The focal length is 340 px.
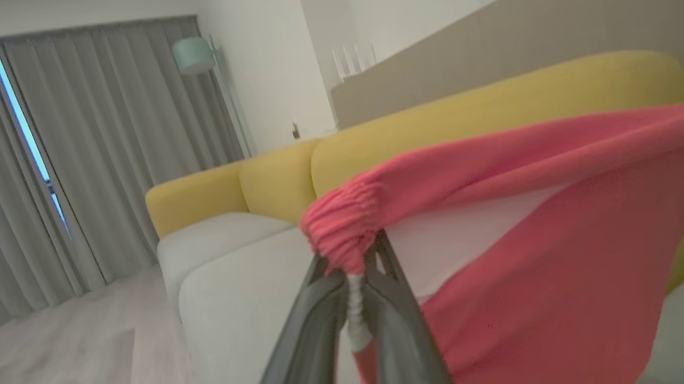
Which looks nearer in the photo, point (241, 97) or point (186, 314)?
point (186, 314)

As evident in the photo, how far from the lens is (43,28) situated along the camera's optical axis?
2.532 meters

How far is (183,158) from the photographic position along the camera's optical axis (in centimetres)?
304.9

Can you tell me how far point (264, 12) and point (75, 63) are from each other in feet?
5.922

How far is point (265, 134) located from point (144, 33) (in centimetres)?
145.9

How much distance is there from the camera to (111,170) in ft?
9.155

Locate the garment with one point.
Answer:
(534,265)

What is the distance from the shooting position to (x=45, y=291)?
8.279 feet

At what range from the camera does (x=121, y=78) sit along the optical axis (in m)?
2.835

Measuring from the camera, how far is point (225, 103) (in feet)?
10.582

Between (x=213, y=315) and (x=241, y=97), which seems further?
(x=241, y=97)

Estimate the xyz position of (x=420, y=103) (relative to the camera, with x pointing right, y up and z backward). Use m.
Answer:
(0.279, 0.313, -1.214)

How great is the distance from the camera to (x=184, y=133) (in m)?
3.053

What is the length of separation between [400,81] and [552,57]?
0.544 m

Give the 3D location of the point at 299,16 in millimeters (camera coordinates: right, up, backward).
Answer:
(-204, 842, -1665)

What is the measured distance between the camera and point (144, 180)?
2.902 m

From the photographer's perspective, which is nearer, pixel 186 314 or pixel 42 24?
pixel 186 314

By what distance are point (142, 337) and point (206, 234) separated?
55.3 centimetres
